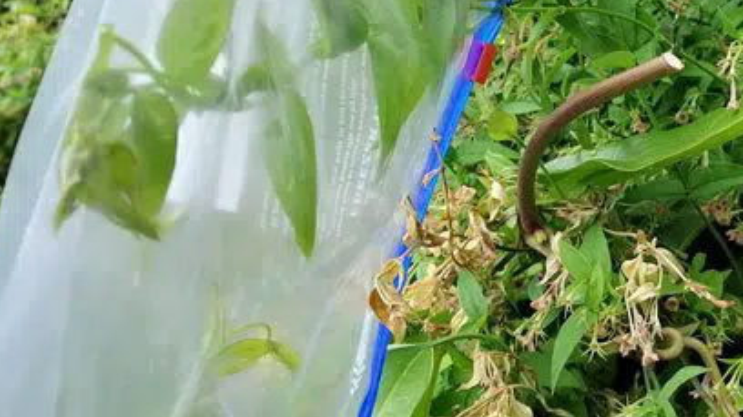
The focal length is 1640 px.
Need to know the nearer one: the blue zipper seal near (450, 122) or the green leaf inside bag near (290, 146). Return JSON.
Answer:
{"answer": "green leaf inside bag"}
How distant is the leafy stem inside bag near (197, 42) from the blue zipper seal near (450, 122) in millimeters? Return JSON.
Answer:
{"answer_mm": 179}
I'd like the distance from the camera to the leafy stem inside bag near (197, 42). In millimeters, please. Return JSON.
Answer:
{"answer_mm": 626}
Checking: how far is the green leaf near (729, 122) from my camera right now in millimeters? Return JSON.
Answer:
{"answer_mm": 756}
